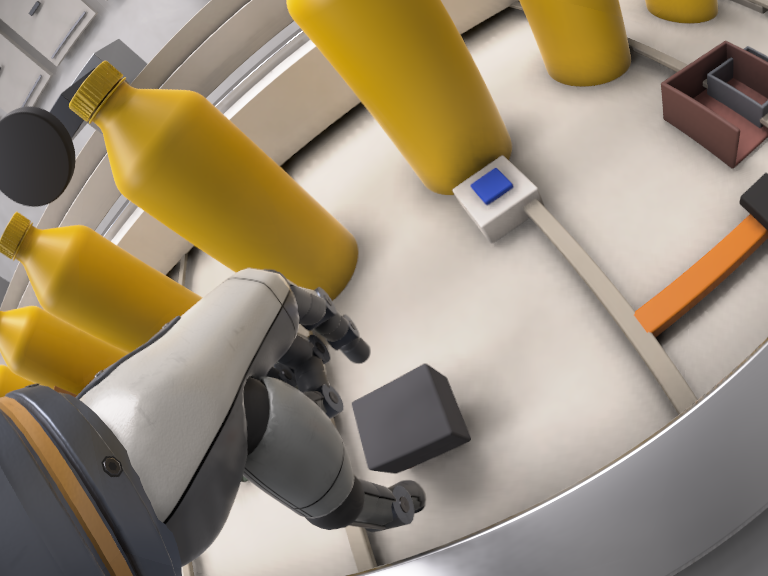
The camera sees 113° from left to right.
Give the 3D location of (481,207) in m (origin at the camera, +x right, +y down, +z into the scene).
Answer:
(0.084, -0.069, 0.322)

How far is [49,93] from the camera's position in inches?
85.24

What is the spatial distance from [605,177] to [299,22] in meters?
0.29

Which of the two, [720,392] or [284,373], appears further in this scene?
[284,373]

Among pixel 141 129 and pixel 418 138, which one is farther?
pixel 418 138

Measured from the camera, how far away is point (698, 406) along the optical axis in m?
0.08

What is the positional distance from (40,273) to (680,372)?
56.4 centimetres

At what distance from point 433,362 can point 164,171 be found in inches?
10.17

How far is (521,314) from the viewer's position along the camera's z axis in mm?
287

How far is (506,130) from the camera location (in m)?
0.36

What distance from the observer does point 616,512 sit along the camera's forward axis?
7.9cm

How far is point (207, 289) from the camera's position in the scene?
22.79 inches

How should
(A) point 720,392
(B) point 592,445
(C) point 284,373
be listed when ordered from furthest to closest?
(B) point 592,445
(C) point 284,373
(A) point 720,392

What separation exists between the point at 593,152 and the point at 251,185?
1.015 feet

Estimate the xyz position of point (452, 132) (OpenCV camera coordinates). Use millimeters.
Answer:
(59, -135, 315)

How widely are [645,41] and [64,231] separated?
0.71 metres

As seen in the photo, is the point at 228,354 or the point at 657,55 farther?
the point at 657,55

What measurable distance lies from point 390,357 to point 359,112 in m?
0.43

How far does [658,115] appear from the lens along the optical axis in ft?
0.94

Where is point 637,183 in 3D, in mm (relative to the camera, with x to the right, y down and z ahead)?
(217, -89, 276)

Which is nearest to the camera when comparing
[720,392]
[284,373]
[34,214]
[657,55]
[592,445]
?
[720,392]

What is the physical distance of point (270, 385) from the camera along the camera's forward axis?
9.7cm

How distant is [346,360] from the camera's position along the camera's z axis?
359 mm
